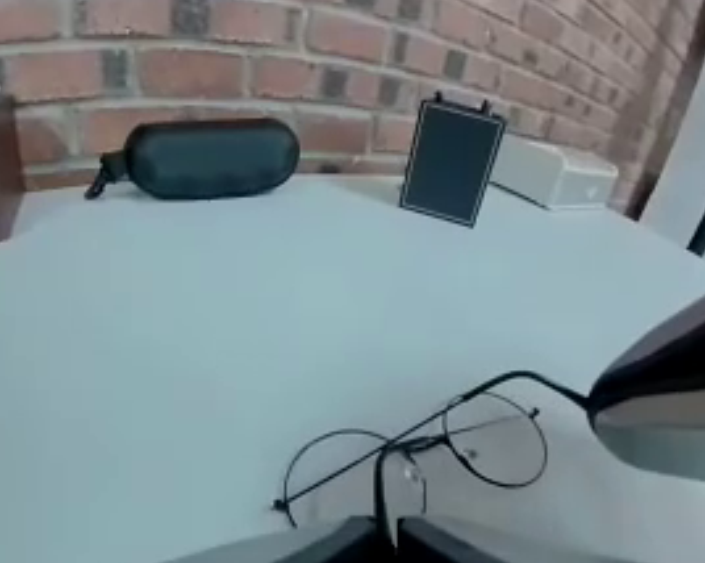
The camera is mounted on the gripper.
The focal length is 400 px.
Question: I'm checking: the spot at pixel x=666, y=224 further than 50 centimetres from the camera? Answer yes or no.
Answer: Yes

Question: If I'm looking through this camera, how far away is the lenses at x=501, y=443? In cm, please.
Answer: Around 17.6 centimetres

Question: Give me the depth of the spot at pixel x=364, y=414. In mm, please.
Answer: Around 181 millimetres

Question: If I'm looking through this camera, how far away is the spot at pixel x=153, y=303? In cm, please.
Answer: Around 22.7 centimetres

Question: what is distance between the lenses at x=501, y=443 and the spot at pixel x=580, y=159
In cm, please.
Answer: Around 60.7 centimetres

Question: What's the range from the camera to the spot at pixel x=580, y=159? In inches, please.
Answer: Around 23.9 inches

